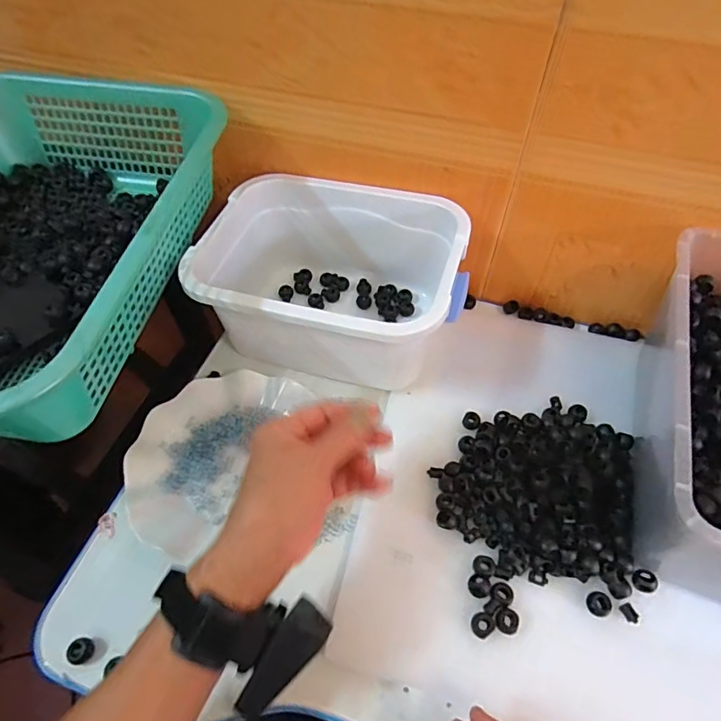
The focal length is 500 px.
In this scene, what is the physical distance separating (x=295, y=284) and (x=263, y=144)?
0.162 meters

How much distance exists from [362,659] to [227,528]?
165 millimetres

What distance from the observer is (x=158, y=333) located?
0.686 m

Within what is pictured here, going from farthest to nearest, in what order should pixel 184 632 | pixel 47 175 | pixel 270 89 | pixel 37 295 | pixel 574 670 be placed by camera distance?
pixel 47 175
pixel 270 89
pixel 37 295
pixel 574 670
pixel 184 632

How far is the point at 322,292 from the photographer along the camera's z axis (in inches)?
23.36

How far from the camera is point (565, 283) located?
1.814ft

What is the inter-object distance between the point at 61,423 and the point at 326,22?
388 millimetres

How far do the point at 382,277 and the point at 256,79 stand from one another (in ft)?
0.808

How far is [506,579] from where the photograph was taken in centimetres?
39.8

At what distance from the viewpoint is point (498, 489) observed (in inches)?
16.61

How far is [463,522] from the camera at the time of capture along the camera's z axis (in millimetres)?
425

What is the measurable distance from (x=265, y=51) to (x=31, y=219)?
28.9 centimetres

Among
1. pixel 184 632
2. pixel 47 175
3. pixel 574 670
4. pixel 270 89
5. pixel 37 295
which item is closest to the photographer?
pixel 184 632

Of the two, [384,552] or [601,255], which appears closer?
[384,552]

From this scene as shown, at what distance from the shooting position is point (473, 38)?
399 mm

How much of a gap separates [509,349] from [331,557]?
0.287 m

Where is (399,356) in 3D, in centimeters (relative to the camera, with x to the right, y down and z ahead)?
(4.0, -0.4, 51.2)

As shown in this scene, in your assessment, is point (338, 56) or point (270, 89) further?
point (270, 89)

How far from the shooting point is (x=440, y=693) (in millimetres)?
364

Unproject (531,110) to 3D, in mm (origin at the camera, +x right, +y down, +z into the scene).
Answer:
(146, -213, 425)

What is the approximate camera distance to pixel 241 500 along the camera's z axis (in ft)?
1.019

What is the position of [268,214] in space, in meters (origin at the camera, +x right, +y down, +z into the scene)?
(-0.103, -0.164, 0.562)

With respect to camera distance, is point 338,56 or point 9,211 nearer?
point 338,56
